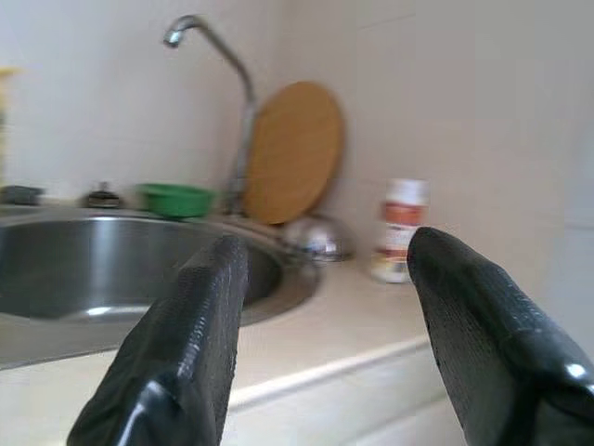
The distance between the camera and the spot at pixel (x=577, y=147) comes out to 37.8 cm.
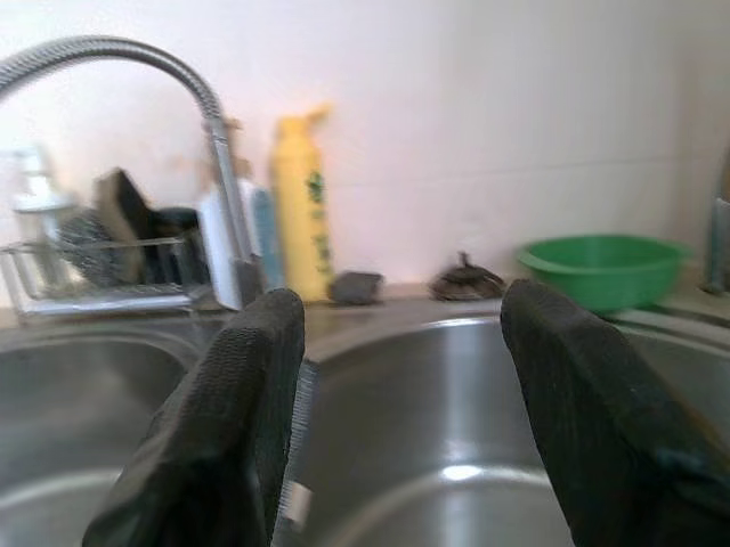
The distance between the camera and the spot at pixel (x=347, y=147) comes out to 47.4 cm.
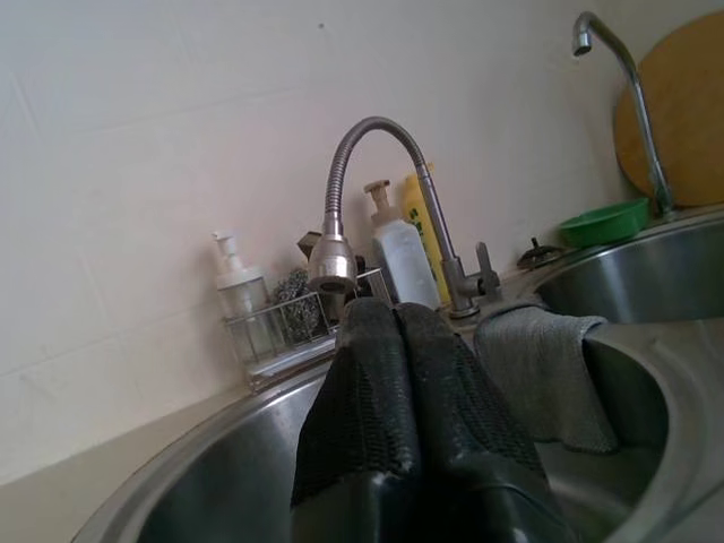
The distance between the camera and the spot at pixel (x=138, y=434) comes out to 48.7 cm.
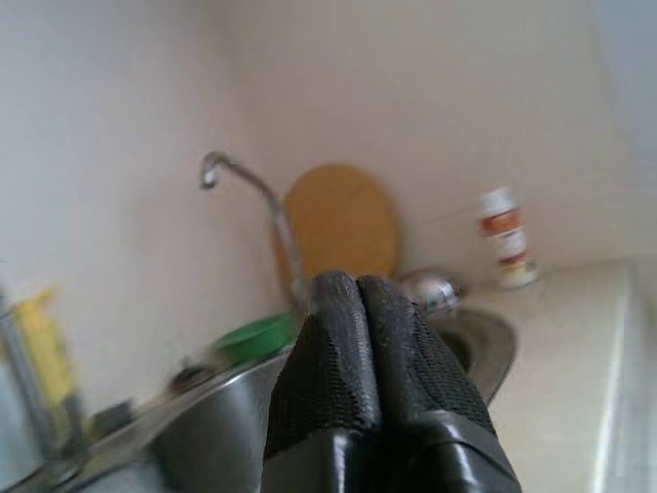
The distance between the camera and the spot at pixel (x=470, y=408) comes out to 6.4 cm.
